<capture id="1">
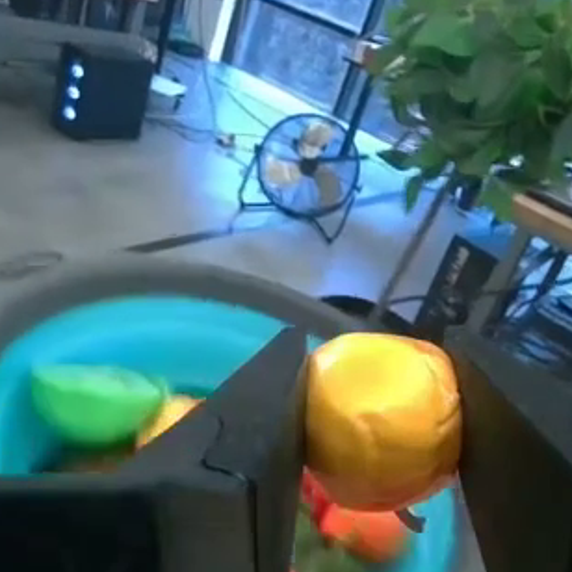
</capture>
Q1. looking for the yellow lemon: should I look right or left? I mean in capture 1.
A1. right

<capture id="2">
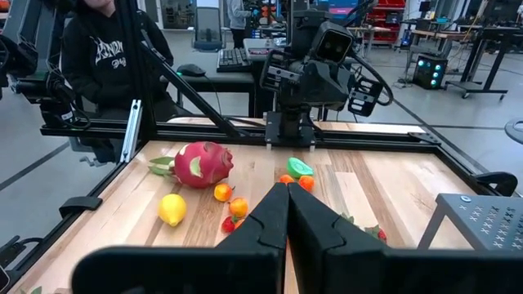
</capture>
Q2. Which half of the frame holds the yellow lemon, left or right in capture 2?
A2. left

